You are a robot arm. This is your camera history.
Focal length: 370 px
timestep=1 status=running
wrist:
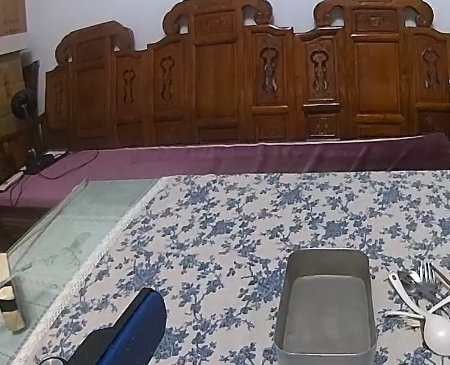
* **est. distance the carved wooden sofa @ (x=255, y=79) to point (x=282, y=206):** 36.0 inches.
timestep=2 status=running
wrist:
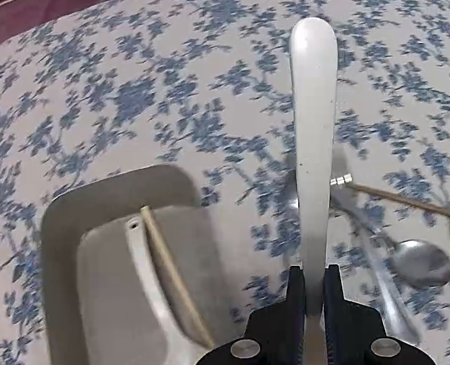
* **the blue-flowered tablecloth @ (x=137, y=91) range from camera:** 15.4 inches.
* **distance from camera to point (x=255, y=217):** 11.4 inches.
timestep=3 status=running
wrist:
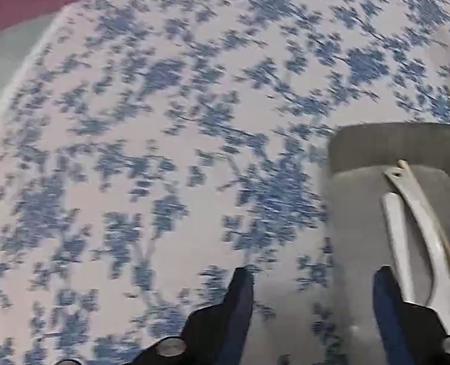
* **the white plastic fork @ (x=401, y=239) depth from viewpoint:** 9.7 inches.
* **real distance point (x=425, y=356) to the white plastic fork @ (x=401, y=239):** 7.8 inches.
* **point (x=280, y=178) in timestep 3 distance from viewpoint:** 11.9 inches.
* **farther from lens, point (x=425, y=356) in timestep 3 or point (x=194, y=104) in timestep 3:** Point (x=194, y=104) in timestep 3.
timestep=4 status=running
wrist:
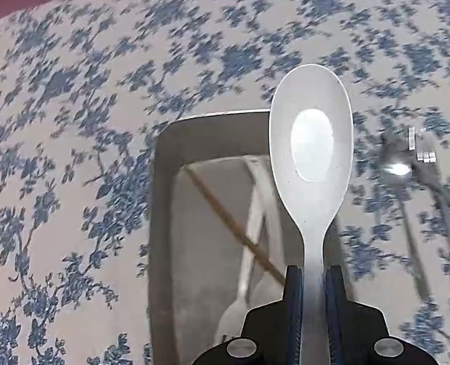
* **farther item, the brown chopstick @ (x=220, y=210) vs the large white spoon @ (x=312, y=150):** The brown chopstick.
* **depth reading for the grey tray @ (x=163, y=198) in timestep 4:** 11.1 inches.
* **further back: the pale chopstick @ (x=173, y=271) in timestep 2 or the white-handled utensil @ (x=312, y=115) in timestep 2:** The pale chopstick.
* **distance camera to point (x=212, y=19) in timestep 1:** 61.5 inches.
